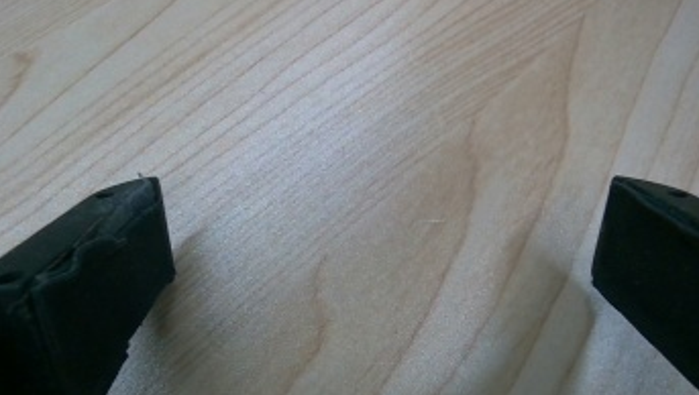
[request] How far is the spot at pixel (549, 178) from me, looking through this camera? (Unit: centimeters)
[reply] The depth is 11.0 centimeters.
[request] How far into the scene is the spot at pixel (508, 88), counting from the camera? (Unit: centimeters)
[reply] Estimated at 12.1 centimeters.
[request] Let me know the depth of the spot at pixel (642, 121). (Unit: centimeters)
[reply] The spot at pixel (642, 121) sits about 11.8 centimeters away.
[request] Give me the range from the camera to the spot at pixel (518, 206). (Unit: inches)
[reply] Its depth is about 4.2 inches.
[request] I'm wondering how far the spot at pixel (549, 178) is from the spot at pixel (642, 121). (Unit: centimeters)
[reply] 3.4 centimeters or so.
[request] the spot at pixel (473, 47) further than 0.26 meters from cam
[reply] no
